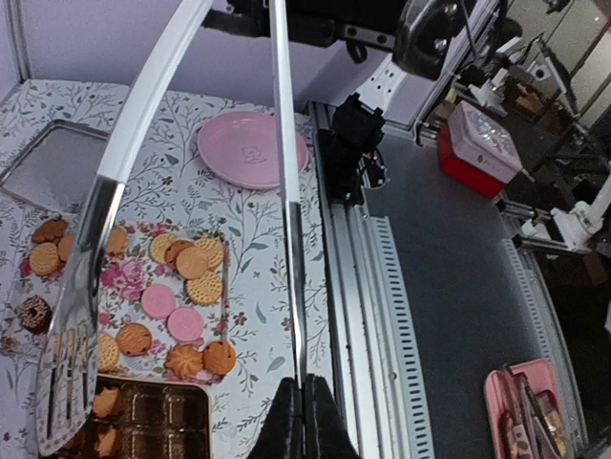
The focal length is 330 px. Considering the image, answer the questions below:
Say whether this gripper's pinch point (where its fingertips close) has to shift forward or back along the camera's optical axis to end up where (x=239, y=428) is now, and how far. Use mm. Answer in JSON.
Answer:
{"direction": "forward", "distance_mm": 223}

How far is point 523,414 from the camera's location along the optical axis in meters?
0.368

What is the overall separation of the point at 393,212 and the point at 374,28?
0.456m

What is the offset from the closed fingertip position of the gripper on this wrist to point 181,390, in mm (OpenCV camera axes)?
(-124, 117, 195)

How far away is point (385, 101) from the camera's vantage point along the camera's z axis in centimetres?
48.8

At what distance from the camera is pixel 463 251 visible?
601 millimetres

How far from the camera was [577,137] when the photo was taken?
3022 mm

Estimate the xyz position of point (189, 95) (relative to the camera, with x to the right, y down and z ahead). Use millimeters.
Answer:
(-244, -278, 634)

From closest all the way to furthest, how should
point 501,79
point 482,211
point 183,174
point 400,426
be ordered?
point 400,426 → point 183,174 → point 482,211 → point 501,79

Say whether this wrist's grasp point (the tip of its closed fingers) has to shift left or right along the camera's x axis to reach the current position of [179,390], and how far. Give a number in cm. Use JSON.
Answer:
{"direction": "left", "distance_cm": 12.6}

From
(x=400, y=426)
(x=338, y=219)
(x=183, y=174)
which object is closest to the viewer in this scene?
(x=400, y=426)

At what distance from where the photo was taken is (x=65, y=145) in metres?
0.460

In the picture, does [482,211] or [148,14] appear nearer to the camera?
[148,14]

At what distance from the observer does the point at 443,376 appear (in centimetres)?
42.7

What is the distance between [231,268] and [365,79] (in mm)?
546

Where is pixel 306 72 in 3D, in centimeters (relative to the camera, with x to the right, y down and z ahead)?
(0.9, -34.9, 69.2)

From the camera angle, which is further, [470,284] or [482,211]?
[482,211]

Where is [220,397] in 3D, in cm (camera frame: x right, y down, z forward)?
(-9.6, 19.9, 33.3)

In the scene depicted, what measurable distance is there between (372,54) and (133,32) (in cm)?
52.7

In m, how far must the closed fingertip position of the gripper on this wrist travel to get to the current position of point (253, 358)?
0.306

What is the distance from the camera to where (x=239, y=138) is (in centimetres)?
58.6

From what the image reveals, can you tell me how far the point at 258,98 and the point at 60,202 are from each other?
46.8cm

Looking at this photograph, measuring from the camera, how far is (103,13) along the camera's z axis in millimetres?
493

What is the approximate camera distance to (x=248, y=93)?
2.230ft

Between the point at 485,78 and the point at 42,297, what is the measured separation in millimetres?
1540

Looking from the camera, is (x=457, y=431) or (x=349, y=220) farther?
(x=349, y=220)

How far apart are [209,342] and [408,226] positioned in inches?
16.08
